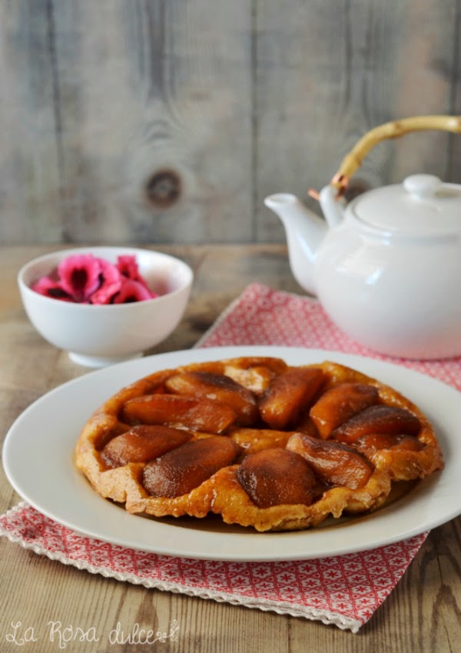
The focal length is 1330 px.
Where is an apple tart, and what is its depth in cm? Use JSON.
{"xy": [257, 442], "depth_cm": 80.5}
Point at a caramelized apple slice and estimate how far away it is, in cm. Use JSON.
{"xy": [179, 412], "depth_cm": 83.3}
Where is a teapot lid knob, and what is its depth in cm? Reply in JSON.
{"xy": [422, 185], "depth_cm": 96.5}
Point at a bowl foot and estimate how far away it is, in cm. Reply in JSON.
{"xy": [100, 359], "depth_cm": 99.0}
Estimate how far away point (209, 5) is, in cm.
123.6
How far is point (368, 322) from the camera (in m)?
0.974
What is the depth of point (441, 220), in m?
0.957
